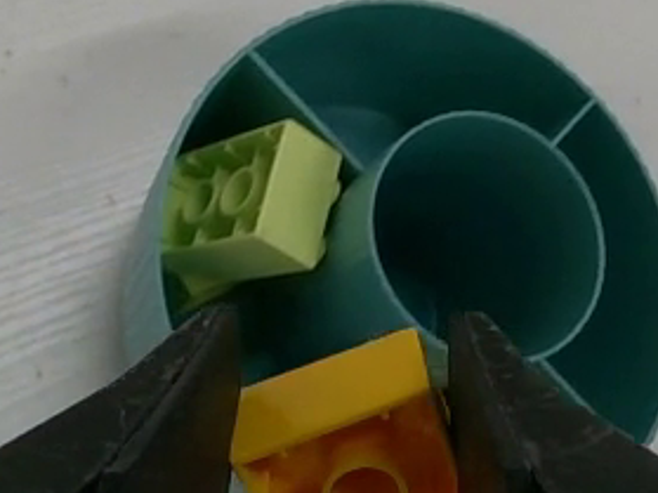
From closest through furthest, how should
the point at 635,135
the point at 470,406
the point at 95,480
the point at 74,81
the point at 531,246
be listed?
the point at 95,480 → the point at 470,406 → the point at 531,246 → the point at 74,81 → the point at 635,135

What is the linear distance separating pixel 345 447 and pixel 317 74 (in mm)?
154

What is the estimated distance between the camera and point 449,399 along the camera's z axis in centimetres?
13.7

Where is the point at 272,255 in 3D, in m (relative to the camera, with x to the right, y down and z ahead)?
(-0.013, 0.002, 0.218)

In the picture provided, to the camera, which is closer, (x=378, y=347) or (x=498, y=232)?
(x=378, y=347)

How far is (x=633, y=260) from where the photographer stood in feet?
0.892

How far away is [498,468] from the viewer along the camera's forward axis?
84 millimetres

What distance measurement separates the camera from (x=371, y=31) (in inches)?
10.27

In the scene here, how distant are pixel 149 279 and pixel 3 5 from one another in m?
0.147

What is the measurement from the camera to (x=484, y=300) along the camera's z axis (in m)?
0.275

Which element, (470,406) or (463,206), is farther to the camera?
(463,206)

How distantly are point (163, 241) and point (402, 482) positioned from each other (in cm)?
11.9

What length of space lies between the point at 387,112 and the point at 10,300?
0.444ft

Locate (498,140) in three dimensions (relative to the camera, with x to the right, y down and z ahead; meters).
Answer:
(0.043, -0.027, 0.230)

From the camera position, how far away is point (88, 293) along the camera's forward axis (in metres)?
0.298

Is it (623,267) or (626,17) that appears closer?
(623,267)

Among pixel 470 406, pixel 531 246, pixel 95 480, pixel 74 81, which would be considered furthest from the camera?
pixel 74 81

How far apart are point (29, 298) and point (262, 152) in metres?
0.106

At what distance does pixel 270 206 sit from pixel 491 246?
0.080m

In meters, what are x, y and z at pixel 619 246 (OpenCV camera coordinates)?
(0.088, 0.000, 0.277)

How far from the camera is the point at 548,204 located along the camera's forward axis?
0.775ft

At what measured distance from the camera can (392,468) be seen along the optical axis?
0.141 meters

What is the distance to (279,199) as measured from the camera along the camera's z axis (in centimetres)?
21.5
